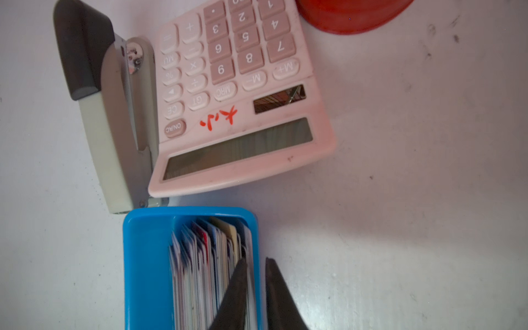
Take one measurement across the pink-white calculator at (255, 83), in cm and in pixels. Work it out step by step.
Physical span ≈ 11.5 cm
Opposite edges: (158, 110), (312, 68)
Apparent span = sqrt((312 - 158)^2 + (110 - 68)^2) = 160 px
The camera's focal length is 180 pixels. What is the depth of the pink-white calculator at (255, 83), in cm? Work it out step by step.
Distance = focal length * physical span / apparent span = 180 * 11.5 / 160 = 12.9 cm
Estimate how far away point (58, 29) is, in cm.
12.4
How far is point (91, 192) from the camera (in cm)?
19.0
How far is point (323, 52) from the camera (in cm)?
13.6
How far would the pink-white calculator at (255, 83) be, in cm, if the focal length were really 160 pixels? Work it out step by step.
Distance = focal length * physical span / apparent span = 160 * 11.5 / 160 = 11.5 cm
